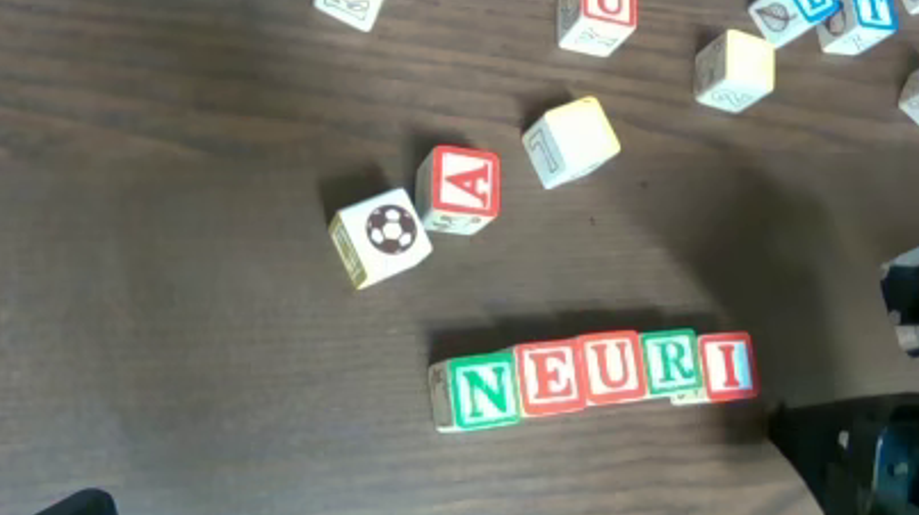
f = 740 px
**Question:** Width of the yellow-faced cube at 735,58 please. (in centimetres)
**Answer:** 4.0 centimeters

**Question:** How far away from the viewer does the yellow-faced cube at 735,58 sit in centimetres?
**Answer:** 38.5 centimeters

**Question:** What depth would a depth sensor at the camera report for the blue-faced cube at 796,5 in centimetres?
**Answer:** 41.2 centimeters

